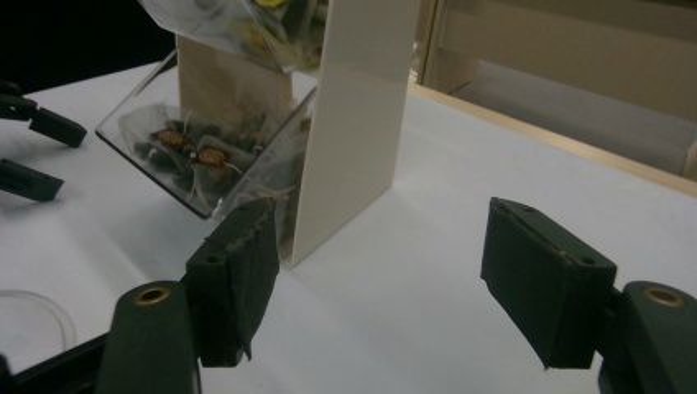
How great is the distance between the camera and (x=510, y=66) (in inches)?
58.43

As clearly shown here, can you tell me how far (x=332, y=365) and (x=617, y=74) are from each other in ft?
5.03

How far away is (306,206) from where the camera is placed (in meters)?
0.23

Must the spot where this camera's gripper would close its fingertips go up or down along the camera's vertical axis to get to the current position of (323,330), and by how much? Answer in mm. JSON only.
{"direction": "down", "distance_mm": 74}

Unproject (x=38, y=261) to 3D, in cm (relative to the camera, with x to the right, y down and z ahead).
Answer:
(-21.2, 4.5, 24.3)

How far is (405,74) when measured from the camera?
0.25m

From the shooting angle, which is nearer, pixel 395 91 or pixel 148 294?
pixel 148 294

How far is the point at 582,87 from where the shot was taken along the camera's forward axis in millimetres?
1360

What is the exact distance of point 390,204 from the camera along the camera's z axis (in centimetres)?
30.2

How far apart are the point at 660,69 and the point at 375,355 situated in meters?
1.51

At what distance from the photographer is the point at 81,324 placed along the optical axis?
0.690 feet

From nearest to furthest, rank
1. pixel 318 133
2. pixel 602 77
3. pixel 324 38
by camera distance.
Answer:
pixel 324 38
pixel 318 133
pixel 602 77

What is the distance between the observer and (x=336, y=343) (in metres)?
0.21

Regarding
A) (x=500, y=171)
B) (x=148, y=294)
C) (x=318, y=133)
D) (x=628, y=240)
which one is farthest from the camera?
(x=500, y=171)

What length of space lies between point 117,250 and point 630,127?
2.37m

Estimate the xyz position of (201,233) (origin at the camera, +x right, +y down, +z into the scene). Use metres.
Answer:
(-0.110, 0.028, 0.268)

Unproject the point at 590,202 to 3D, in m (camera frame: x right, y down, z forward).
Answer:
(0.218, 0.005, 0.319)

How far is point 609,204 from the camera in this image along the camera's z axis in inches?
12.50

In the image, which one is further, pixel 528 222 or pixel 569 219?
pixel 569 219

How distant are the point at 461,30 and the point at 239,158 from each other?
5.139 ft

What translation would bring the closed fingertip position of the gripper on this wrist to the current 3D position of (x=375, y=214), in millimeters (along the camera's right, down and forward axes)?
(14, 8, 180)

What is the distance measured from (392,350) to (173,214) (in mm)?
195

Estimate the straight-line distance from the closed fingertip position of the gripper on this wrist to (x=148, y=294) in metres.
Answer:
0.07

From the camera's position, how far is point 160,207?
0.29 metres

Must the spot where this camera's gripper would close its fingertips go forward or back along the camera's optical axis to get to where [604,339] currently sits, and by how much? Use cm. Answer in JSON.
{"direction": "back", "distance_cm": 4.2}

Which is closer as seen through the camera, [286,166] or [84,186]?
[286,166]

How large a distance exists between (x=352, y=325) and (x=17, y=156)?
34.8 cm
